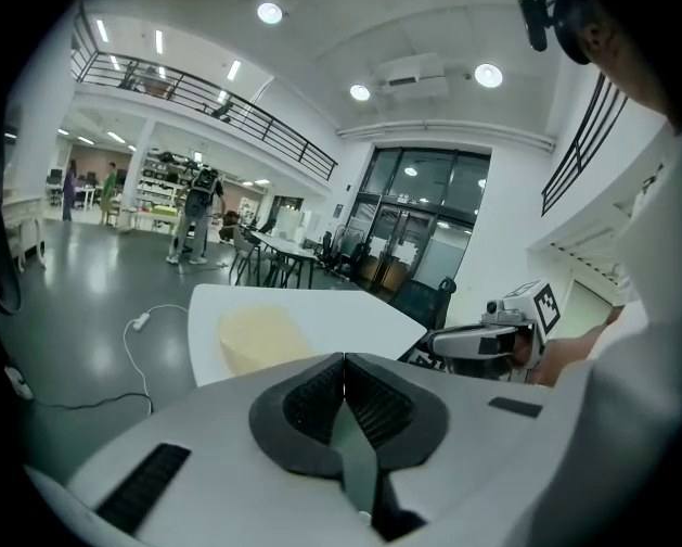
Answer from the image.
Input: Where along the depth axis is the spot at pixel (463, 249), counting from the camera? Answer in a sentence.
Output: That's 3.31 m.
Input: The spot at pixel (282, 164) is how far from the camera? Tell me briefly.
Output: Roughly 4.11 m from the viewpoint.
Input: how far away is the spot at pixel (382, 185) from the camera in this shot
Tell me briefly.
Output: Approximately 4.81 m.
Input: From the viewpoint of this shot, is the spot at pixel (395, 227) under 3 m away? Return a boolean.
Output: False
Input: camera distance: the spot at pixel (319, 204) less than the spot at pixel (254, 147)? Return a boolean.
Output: False
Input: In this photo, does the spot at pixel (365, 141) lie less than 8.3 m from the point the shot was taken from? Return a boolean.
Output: True
